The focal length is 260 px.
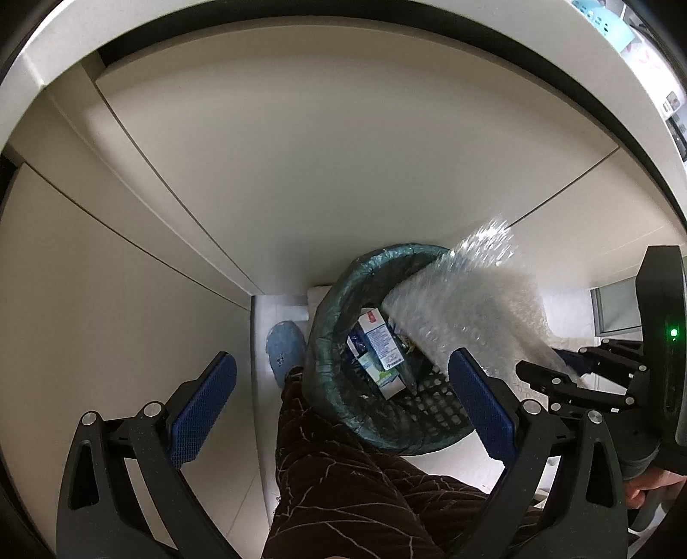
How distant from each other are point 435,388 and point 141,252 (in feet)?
1.615

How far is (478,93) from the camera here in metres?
0.094

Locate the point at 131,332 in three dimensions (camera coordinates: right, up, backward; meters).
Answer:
(-0.224, -0.052, -0.213)

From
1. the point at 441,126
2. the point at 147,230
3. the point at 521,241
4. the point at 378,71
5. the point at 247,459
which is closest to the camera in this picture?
the point at 378,71

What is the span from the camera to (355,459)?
320mm

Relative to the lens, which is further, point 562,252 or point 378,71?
point 562,252

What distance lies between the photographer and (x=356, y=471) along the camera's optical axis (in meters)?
0.287

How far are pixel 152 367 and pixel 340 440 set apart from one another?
0.290 meters

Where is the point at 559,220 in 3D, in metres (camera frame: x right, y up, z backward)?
(0.260, 0.074, -0.227)

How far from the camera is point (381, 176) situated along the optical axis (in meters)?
0.179

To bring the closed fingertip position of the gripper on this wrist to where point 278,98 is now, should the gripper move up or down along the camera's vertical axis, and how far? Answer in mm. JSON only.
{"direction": "up", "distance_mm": 124}

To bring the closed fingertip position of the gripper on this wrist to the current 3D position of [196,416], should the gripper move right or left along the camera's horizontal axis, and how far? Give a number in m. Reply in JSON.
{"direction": "left", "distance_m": 0.047}

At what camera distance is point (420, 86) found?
96 millimetres

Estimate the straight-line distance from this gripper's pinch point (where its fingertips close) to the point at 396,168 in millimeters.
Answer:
126

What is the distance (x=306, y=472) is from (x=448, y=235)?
36.1 centimetres

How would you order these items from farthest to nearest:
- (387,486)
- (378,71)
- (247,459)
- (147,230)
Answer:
(247,459) > (387,486) > (147,230) > (378,71)

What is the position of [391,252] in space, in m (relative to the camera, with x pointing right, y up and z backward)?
(0.065, 0.039, -0.333)

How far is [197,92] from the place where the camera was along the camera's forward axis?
8.8cm

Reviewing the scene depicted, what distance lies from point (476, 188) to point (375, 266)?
17.0 centimetres

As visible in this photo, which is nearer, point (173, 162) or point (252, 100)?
point (252, 100)

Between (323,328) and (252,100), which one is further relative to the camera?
(323,328)

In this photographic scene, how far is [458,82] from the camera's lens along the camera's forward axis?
0.089 meters

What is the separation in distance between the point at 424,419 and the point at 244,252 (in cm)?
36.9

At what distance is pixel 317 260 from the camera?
391mm

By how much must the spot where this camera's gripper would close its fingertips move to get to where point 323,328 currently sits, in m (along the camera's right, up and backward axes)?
(-0.020, -0.019, -0.180)

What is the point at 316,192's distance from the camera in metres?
0.200

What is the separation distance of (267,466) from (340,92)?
82.8cm
